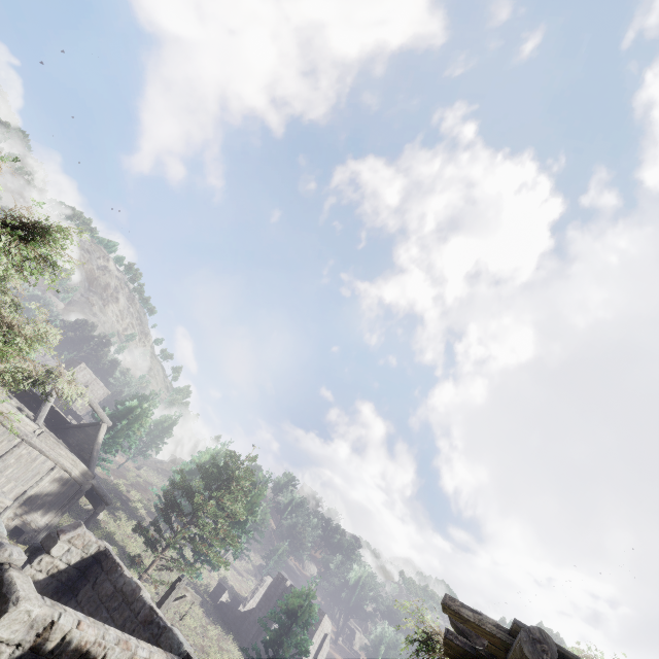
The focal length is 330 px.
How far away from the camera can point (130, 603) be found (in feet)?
30.0

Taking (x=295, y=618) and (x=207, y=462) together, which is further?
(x=207, y=462)

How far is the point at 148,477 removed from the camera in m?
67.1

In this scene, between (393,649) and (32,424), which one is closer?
(32,424)

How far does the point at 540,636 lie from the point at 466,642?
2.77m

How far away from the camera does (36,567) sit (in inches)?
364

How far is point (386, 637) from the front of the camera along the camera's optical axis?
50.2 m

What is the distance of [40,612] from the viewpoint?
4.64 m

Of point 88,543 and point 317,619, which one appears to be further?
point 317,619

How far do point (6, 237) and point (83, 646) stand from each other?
6.24m

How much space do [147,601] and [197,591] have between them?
29.5 meters

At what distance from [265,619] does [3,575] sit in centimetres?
3557

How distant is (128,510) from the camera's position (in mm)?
38250

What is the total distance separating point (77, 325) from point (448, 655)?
9201 cm

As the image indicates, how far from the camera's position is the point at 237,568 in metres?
55.7

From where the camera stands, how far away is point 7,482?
55.9 feet

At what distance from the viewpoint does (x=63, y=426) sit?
2491cm

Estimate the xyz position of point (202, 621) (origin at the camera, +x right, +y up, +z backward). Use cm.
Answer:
(-1052, -2414, -2725)

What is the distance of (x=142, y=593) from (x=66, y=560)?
8.72 ft

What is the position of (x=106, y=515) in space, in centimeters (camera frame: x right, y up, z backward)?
(-2148, -1791, -3175)

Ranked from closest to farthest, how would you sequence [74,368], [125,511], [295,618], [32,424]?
[32,424], [295,618], [125,511], [74,368]

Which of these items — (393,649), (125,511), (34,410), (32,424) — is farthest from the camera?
(393,649)

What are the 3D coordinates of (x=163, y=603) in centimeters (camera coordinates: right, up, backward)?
(-579, -955, -1147)
